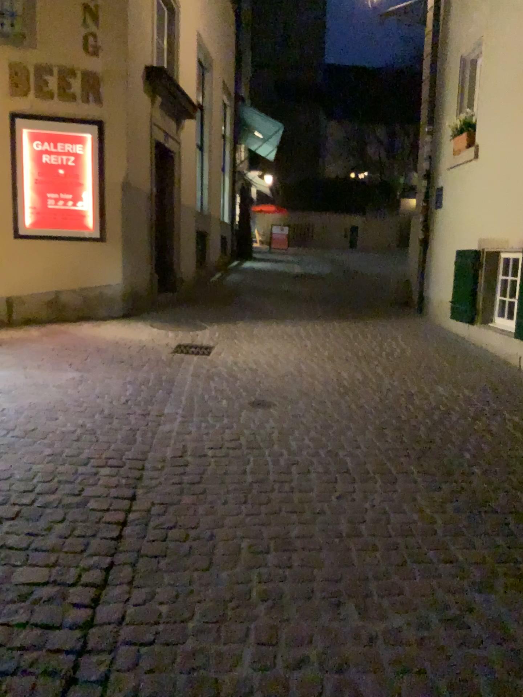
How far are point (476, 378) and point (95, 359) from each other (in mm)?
3215

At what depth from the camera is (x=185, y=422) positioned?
3658mm

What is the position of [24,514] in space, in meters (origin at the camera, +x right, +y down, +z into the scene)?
(-0.99, 0.73, 2.44)

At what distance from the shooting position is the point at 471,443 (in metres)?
3.43

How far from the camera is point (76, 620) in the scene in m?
1.86

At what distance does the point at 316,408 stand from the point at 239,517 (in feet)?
5.10

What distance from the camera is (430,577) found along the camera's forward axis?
2117 mm

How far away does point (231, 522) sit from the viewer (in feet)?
8.16

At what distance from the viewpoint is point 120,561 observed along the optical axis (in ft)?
7.17

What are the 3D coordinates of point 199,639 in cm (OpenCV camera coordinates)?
(-19, 92, 179)

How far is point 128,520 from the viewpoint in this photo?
2.48 meters

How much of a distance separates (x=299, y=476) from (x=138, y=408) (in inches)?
54.0

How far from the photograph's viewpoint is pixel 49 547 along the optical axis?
2.23m

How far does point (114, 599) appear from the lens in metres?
1.97

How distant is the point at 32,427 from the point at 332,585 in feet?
6.87

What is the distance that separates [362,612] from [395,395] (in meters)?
2.56

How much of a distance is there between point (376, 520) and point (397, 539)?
0.54 ft

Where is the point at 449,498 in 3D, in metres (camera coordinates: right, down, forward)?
(0.89, 0.74, 2.74)
